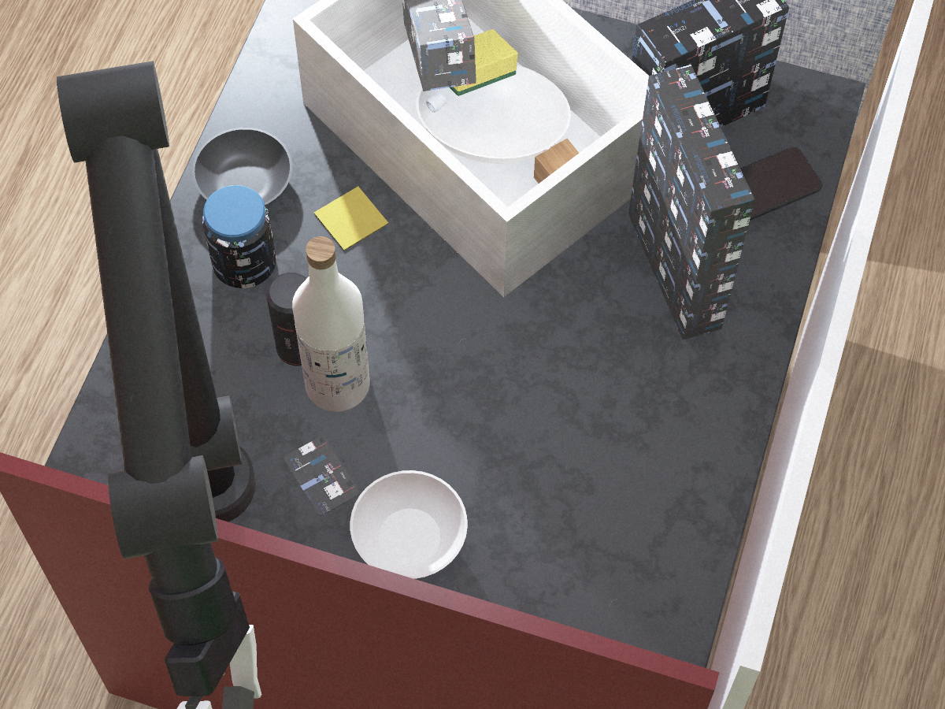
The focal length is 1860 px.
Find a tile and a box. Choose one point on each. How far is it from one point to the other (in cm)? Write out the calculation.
Tile: pixel (351, 218), depth ≈ 228.0 cm
Box: pixel (717, 50), depth ≈ 218.5 cm
Gap across the image ≈ 47.7 cm
Depth gap = 228.0 - 218.5 = 9.5 cm
Total distance = √(gap across the image² + depth gap²) = √(47.7² + 9.5²) = 48.6 cm
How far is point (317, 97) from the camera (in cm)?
231.0
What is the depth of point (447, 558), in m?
2.043
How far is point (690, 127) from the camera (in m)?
2.005
